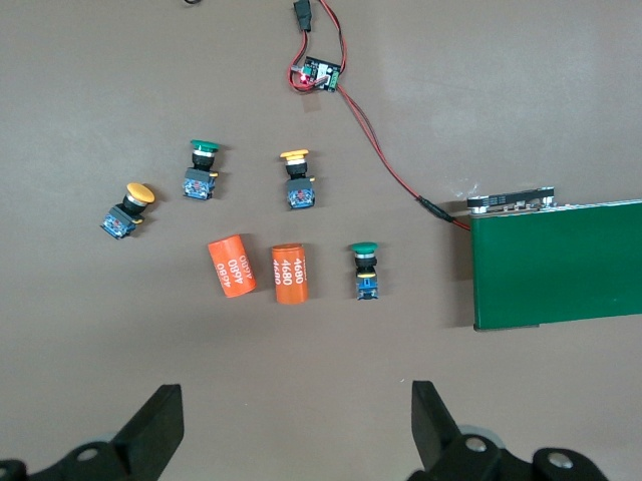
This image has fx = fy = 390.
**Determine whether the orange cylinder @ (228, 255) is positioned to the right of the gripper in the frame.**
no

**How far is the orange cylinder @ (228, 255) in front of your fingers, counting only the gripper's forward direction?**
0.373 m

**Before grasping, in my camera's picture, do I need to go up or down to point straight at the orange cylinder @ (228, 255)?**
up

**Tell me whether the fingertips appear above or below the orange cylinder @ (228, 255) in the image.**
below

